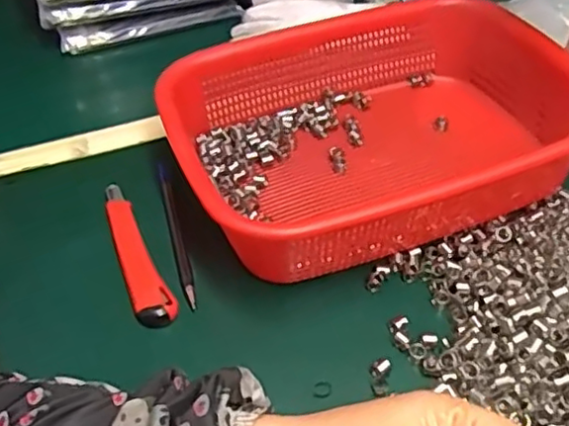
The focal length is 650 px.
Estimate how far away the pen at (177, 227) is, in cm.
44.8
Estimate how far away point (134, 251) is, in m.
0.428
